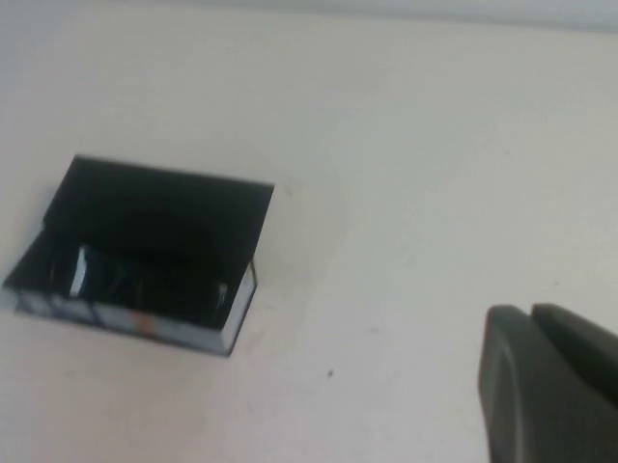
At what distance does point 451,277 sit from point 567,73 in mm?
315

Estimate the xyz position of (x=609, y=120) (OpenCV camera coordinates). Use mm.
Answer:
(292, -120, 571)

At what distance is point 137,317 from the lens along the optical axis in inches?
16.23

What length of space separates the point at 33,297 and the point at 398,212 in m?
0.30

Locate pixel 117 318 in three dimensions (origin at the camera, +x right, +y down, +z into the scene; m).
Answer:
(-0.137, 0.054, 0.424)

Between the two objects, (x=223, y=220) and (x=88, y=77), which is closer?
(x=223, y=220)

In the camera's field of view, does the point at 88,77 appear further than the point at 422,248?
Yes

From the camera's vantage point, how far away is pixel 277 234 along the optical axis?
0.50 m

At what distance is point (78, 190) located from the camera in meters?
0.48

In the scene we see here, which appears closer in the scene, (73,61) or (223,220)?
(223,220)

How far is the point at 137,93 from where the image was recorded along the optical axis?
0.67 m

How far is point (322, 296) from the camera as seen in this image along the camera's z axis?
0.45 metres

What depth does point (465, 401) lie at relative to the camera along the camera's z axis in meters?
0.39

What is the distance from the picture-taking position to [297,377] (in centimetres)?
40.9

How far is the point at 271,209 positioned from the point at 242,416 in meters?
0.20

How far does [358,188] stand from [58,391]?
295 mm

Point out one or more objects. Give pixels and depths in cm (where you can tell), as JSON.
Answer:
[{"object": "glasses", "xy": [146, 282]}, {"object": "case", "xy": [242, 298], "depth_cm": 42.7}]

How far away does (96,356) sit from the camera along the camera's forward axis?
1.422 feet
